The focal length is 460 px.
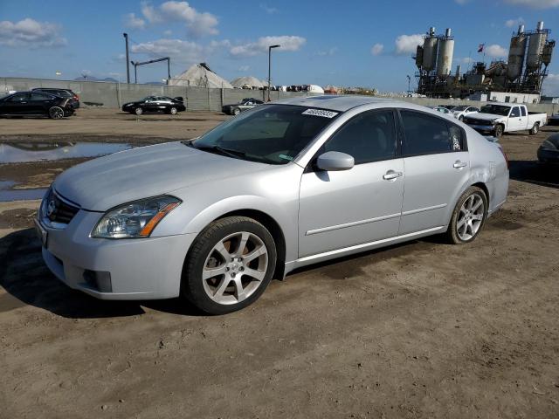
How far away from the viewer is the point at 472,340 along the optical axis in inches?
124

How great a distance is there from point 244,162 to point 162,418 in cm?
195

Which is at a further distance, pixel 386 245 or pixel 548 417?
pixel 386 245

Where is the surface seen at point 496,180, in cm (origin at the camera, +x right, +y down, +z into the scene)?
(255, -34, 536)

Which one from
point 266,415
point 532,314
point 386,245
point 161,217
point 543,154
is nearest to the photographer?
point 266,415

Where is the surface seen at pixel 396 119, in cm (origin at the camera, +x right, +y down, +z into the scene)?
(112, -86, 436)

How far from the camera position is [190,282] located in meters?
3.13

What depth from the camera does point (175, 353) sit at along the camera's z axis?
2.87 metres

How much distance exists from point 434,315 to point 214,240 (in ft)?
5.83

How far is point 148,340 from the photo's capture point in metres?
3.00

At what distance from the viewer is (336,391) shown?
2568mm

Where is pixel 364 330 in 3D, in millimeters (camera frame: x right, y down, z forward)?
(604, 858, 3240)

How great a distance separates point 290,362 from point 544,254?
3.61 m

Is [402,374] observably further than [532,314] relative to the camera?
No

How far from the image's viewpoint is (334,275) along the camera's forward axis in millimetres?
4207

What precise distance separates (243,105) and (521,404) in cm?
3616

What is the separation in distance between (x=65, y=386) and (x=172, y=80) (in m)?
63.6

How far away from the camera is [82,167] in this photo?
12.5ft

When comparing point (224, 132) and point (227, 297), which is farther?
point (224, 132)

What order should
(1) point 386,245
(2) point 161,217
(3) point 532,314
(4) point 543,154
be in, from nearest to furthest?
(2) point 161,217 → (3) point 532,314 → (1) point 386,245 → (4) point 543,154

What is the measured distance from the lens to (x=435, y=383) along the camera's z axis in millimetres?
2666

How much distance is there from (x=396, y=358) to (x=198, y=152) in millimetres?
2309

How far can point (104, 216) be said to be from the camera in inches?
117
